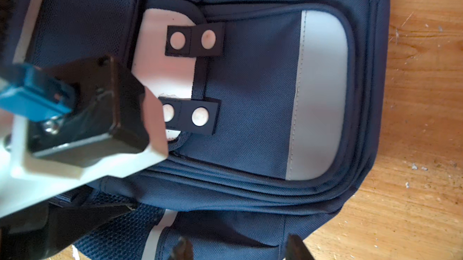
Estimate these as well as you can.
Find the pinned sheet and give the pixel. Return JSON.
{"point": null}
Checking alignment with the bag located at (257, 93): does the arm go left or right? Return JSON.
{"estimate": "right"}
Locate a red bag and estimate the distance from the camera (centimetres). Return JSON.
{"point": null, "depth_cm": null}
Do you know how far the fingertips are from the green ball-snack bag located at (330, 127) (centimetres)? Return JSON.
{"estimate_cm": null}
